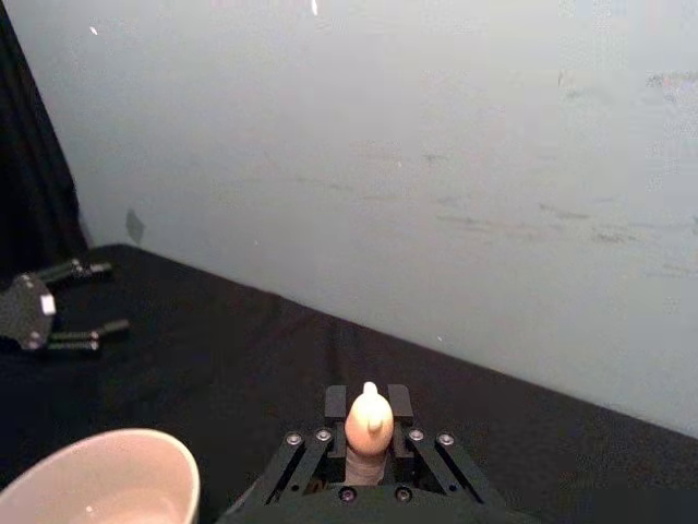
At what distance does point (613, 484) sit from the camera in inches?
13.01

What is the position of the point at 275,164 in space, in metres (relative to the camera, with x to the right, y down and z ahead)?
(-0.089, -0.123, 0.538)

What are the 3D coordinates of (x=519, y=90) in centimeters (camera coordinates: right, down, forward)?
(14.0, -14.0, 34.6)

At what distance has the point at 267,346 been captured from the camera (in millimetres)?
514

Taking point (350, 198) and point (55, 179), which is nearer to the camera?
point (350, 198)

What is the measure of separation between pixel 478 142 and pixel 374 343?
0.827 ft

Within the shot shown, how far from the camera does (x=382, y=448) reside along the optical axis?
0.139 m

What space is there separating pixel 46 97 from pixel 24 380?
23.36 inches

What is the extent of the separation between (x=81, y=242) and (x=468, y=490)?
103.4 centimetres

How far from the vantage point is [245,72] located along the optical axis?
0.507 metres

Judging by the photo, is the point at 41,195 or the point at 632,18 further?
the point at 41,195

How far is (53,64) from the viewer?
750 millimetres

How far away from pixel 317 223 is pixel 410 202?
0.445ft

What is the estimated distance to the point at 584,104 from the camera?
0.324 metres

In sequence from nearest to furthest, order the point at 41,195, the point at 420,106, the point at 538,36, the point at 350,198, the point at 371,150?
the point at 538,36, the point at 420,106, the point at 371,150, the point at 350,198, the point at 41,195

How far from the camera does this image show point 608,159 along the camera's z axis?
329 millimetres

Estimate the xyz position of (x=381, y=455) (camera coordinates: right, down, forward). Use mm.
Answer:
(11, 64, 141)

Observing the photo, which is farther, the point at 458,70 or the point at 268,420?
the point at 268,420

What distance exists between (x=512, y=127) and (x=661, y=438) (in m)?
0.295

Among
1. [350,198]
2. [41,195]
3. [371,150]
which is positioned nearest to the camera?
[371,150]

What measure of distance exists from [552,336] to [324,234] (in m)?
0.278

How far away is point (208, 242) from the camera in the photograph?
68.7 centimetres

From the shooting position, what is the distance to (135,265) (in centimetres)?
74.9
